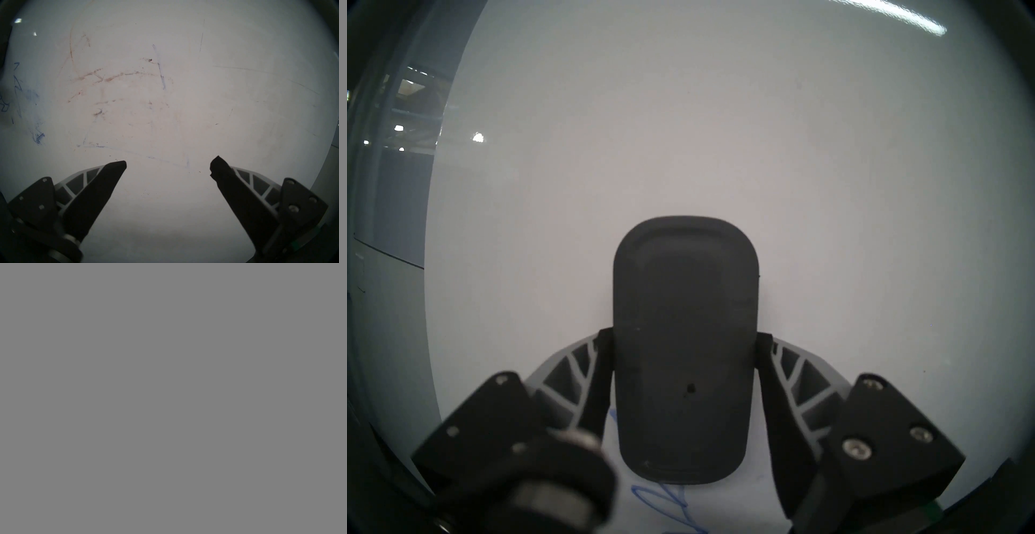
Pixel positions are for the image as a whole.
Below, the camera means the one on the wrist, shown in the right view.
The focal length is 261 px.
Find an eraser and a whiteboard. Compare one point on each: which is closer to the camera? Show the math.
Eraser: pixel (684, 298), depth ≈ 10.5 cm
Whiteboard: pixel (681, 130), depth ≈ 15.5 cm
Comparison: 10.5 < 15.5
Closer: eraser
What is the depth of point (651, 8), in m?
0.15
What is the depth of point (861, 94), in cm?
15.5
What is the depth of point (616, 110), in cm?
15.4
